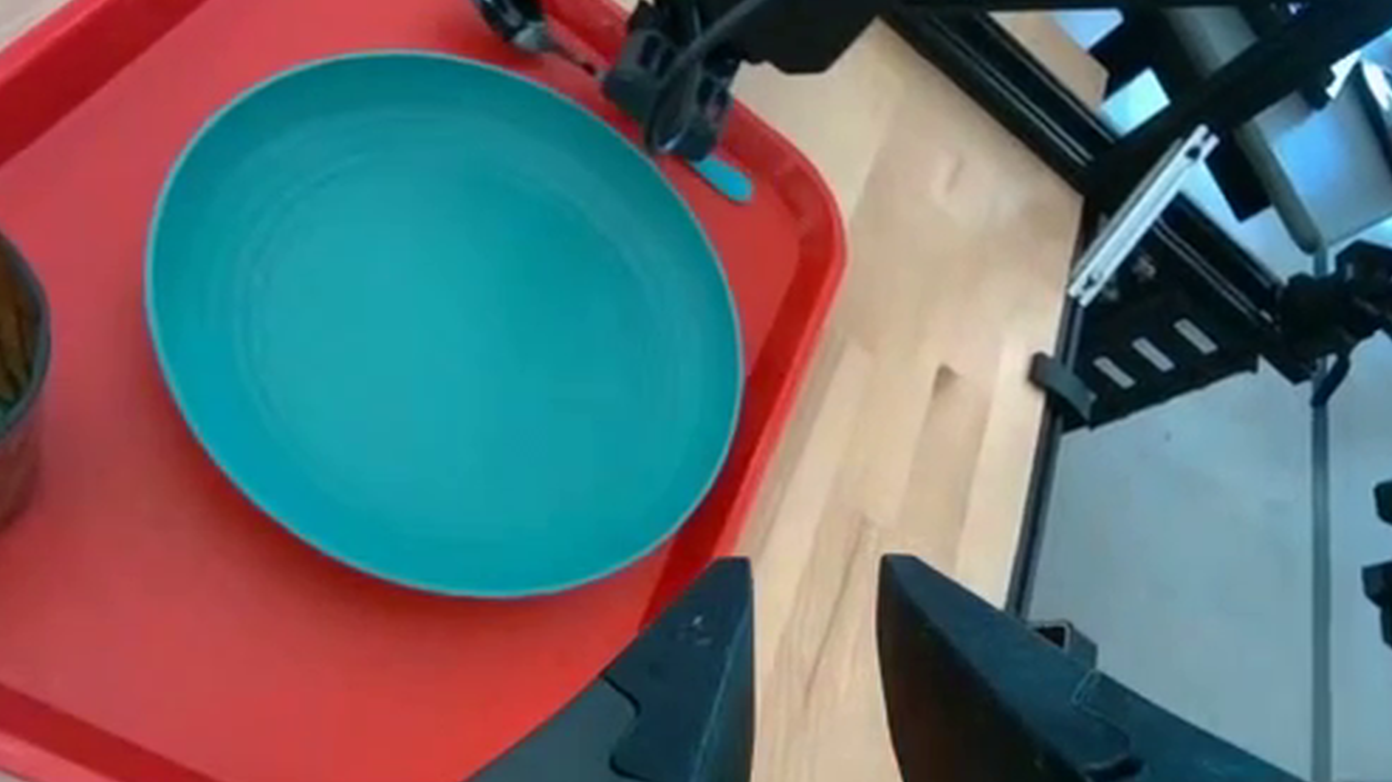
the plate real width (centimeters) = 25
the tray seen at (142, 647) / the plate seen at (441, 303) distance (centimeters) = 18
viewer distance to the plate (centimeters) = 42
